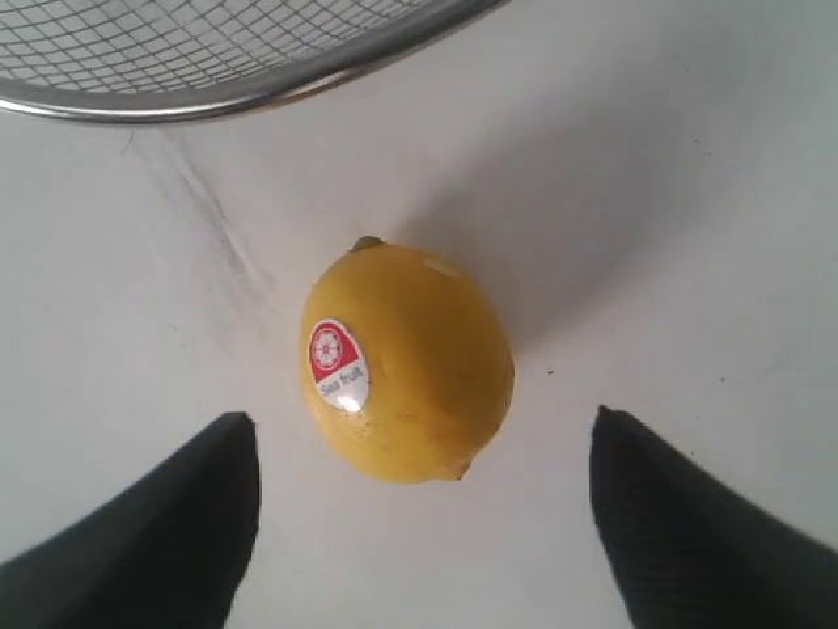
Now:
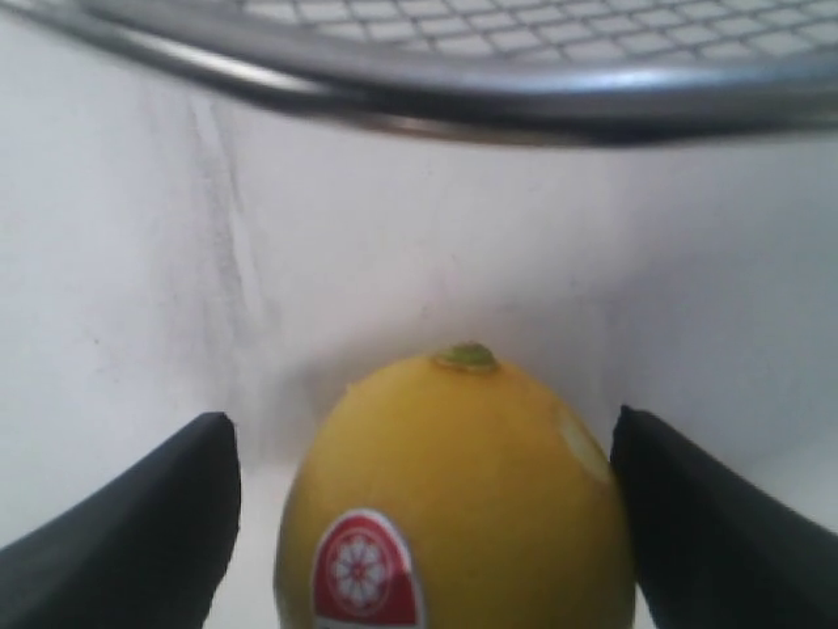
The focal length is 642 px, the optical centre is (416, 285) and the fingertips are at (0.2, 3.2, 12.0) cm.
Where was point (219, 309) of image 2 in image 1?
[236, 286]
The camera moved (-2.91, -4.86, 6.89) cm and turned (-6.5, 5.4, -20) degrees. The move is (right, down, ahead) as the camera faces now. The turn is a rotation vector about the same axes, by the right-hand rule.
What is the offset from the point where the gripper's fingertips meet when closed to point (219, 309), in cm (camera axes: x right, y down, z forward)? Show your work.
In image 1: (236, 286)
Lens distortion: small
Without the rotation = (236, 286) rotated by (6.5, -5.4, 20) degrees = (191, 138)
Parallax in y = 138 − 309 = -171 px
Pixels from centre = 138 − 285 = -147 px
Depth = (focal length × move down − pixels from centre × move ahead) ÷ parallax = (642 × (-4.86) − (-147) × 6.89) ÷ (-171) = (-3120.12 − (-1012.83)) ÷ (-171) = -2107.29 ÷ (-171) = 12.3 cm
Right of the camera = (x − centre x) × depth ÷ focal length = (219 − 416) × 12.3 ÷ 642 = -3.8 cm
Down from the camera = (y − centre y) × depth ÷ focal length = (309 − 285) × 12.3 ÷ 642 = 0.5 cm
From the fingertips = (right, down, depth) − fingertips = (-3.8, 0.5, 12.3) − (0.2, 3.2, 12.0) = (-4.0, -2.7, 0.3) cm
Between the fingers? no
